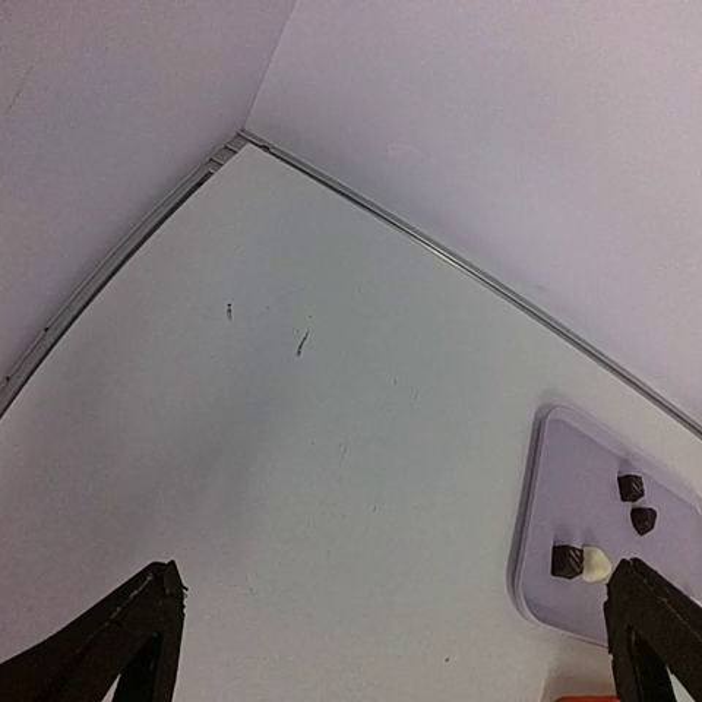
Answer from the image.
<question>To get my fingers lined up with the lilac tray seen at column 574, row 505, which way and how far do I move sideways (centimeters)? Count right as positive.</question>
<answer>16.7</answer>
<question>Going 20 centimetres along the direction the fingers point: short of the lilac tray still?</question>
<answer>yes</answer>
